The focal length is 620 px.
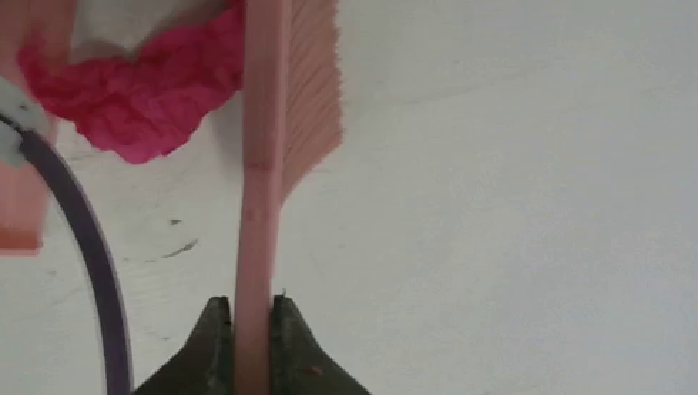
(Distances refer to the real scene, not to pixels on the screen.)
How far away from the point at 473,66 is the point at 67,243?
0.644 feet

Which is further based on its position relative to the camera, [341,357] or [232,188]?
[341,357]

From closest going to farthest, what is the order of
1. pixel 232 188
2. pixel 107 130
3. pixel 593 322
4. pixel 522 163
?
pixel 107 130 < pixel 232 188 < pixel 522 163 < pixel 593 322

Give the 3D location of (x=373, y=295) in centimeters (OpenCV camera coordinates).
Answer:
(1.3, 5.5, 34.6)

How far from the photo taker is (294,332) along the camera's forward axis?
0.384 ft

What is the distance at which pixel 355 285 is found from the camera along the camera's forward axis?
0.34 m

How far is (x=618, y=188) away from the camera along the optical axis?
0.37 m

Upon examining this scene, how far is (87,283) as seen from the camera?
0.27 meters

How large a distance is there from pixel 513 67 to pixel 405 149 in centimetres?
6.0

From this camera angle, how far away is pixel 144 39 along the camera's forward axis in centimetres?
22.6

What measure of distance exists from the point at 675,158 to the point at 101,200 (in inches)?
12.18

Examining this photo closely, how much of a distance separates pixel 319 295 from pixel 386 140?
9.4 centimetres

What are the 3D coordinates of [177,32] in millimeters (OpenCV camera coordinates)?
(-65, -62, 228)

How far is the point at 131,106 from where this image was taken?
225 mm

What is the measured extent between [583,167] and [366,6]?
162 mm

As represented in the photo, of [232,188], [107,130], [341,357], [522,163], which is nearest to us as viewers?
[107,130]

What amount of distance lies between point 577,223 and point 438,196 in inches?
3.93

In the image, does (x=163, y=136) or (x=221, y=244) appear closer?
(x=163, y=136)

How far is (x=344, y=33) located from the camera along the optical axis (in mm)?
256

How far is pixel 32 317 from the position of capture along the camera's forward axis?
26.8 centimetres

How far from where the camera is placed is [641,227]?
15.57 inches

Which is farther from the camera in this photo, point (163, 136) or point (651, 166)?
point (651, 166)

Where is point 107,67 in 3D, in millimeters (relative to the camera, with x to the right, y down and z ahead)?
(-90, -48, 222)
